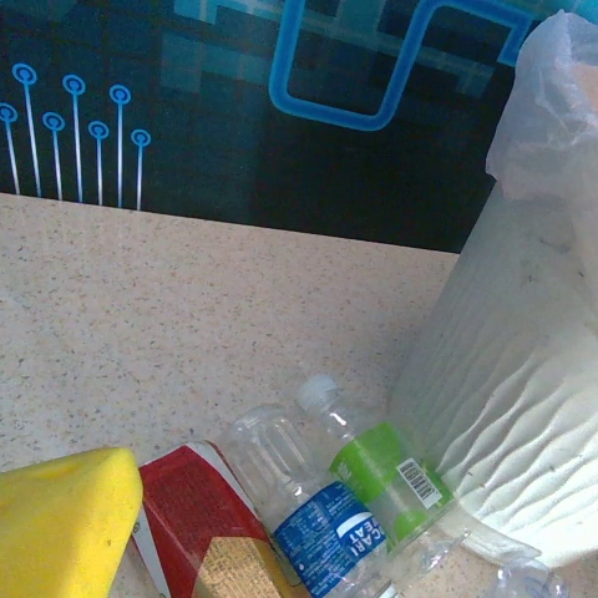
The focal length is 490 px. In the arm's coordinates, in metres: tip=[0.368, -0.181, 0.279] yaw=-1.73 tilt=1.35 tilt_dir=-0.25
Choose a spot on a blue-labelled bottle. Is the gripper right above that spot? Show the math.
Blue-labelled bottle: pixel (327, 530)
Going straight down, the gripper lands: below the image
Offset right in the image ~ 0.045 m
Offset up in the image ~ 0.081 m
Image right, in the arm's axes = (cos(yaw), sin(yaw)) = (cos(-1.73), sin(-1.73)) = (-0.159, -0.987)
Image up, in the arm's axes = (-sin(yaw), cos(yaw)) = (0.987, -0.159)
Move = offset right * image right + offset up * image up = 0.045 * (-0.159, -0.987) + 0.081 * (0.987, -0.159) = (0.073, -0.057) m
Goal = tip + move = (0.368, -0.181) + (0.073, -0.057) = (0.441, -0.238) m
Length of the move = sqrt(0.073**2 + (-0.057)**2) = 0.093 m
Lined up (within 0.02 m)? 0.093 >= 0.02, so no
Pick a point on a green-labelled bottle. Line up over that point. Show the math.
Green-labelled bottle: pixel (383, 480)
Going straight down, the gripper lands: below the image
Offset right in the image ~ 0.082 m
Offset up in the image ~ 0.122 m
Image right, in the arm's axes = (cos(yaw), sin(yaw)) = (cos(-1.73), sin(-1.73)) = (-0.159, -0.987)
Image up, in the arm's axes = (-sin(yaw), cos(yaw)) = (0.987, -0.159)
Move = offset right * image right + offset up * image up = 0.082 * (-0.159, -0.987) + 0.122 * (0.987, -0.159) = (0.107, -0.100) m
Goal = tip + move = (0.368, -0.181) + (0.107, -0.100) = (0.475, -0.281) m
Length of the move = sqrt(0.107**2 + (-0.100)**2) = 0.146 m
Lined up already (within 0.02 m)? 0.146 >= 0.02, so no
